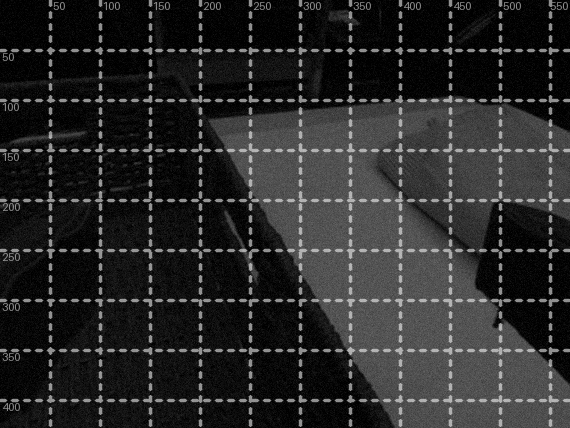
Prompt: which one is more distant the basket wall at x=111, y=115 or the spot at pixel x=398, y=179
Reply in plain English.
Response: The spot at pixel x=398, y=179 is the more distant one.

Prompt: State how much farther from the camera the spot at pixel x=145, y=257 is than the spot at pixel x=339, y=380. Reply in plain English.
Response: 7.2 inches more distance.

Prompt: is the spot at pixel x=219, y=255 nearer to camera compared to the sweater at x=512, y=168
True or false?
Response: True.

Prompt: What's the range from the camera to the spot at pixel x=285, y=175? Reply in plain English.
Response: 17.7 inches.

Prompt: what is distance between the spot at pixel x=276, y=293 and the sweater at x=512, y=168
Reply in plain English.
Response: About 13.2 inches apart.

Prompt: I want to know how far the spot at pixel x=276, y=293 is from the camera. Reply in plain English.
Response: That's 7.0 inches.

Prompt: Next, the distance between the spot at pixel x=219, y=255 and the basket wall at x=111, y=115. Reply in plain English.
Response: My estimate is 6.7 inches.

